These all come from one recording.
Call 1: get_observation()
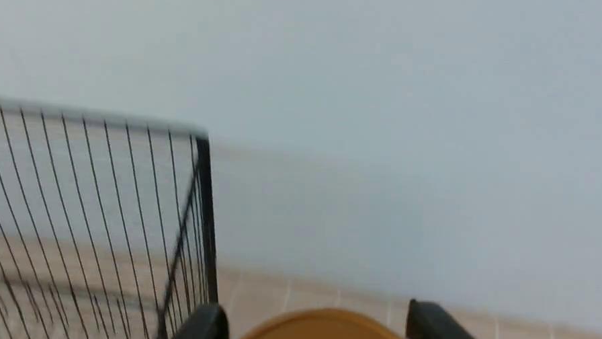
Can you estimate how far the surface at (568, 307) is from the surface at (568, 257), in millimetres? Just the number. 64
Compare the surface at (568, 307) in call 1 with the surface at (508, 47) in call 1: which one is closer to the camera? surface at (508, 47) in call 1
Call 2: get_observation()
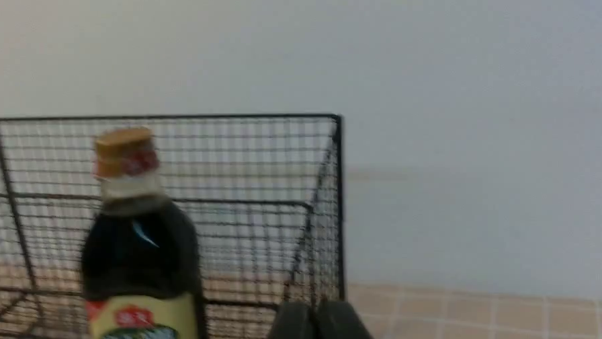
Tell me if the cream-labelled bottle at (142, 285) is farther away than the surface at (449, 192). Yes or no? No.
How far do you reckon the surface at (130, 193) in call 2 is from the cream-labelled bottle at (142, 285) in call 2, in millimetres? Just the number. 55
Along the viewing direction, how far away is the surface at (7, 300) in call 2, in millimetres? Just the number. 745
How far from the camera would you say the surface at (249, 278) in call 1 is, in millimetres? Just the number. 585
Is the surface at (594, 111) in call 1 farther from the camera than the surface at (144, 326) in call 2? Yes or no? Yes.
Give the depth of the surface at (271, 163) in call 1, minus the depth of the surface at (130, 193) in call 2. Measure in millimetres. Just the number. 161
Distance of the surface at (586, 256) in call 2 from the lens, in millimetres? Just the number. 612
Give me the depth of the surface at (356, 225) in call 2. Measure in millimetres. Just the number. 674
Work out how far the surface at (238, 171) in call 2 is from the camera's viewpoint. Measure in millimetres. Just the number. 695
